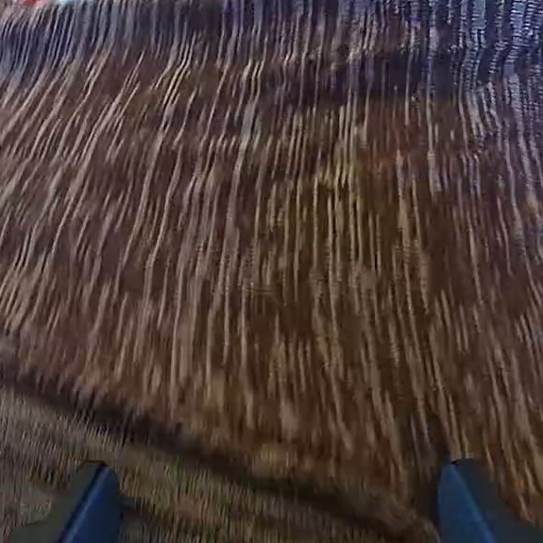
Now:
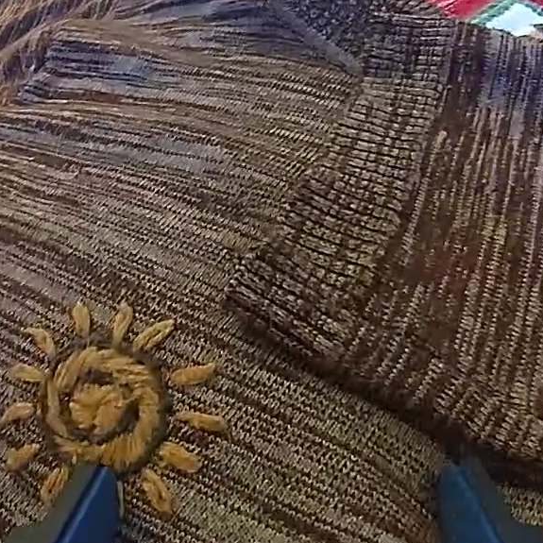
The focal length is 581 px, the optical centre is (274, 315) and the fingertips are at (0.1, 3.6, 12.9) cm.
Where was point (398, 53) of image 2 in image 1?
out of view
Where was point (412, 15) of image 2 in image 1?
out of view
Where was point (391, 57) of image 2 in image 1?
out of view
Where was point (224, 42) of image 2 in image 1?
out of view
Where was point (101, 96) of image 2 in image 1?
out of view
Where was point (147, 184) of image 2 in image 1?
out of view
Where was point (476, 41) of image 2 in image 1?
out of view
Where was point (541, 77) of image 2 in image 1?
[40, 37]
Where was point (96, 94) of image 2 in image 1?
out of view
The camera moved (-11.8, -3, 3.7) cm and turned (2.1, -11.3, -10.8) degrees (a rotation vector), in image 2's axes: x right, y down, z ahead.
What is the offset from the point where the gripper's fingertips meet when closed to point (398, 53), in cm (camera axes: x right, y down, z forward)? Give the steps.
In image 1: out of view, so can't triangulate
Depth ≈ 17.8 cm
Right of the camera ≈ 4.2 cm
Down from the camera ≈ -8.8 cm
From the fingertips = (right, down, depth) - fingertips = (4.2, -8.8, 17.8) - (0.1, 3.6, 12.9) = (4.1, -12.4, 4.9) cm
Between the fingers? no
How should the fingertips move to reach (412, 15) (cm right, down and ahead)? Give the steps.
In image 1: out of view, so can't triangulate
Depth ≈ 18.1 cm
Right of the camera ≈ 4.9 cm
Down from the camera ≈ -10.6 cm
From the fingertips = (right, down, depth) - fingertips = (4.9, -10.6, 18.1) - (0.1, 3.6, 12.9) = (4.8, -14.2, 5.2) cm
Between the fingers? no
